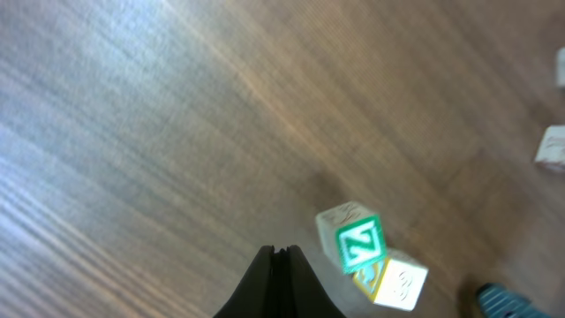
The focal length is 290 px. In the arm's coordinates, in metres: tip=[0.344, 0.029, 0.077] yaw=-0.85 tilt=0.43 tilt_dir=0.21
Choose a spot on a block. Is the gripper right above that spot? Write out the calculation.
Block: pixel (350, 230)
Going straight down, the gripper lands at: (250, 201)
Offset right in the image: about 0.053 m
Offset up in the image: about -0.012 m
Image right, in the arm's axes = (cos(yaw), sin(yaw)) = (cos(-0.85), sin(-0.85)) = (0.660, -0.751)
Image up, in the arm's axes = (-sin(yaw), cos(yaw)) = (0.751, 0.660)
Move = offset right * image right + offset up * image up = 0.053 * (0.660, -0.751) + (-0.012) * (0.751, 0.660) = (0.026, -0.048) m
Goal = tip + move = (0.344, 0.029) + (0.026, -0.048) = (0.370, -0.019) m
Length of the move = sqrt(0.026^2 + (-0.048)^2) = 0.055 m
Lined up (within 0.02 m)? 0.055 >= 0.02, so no
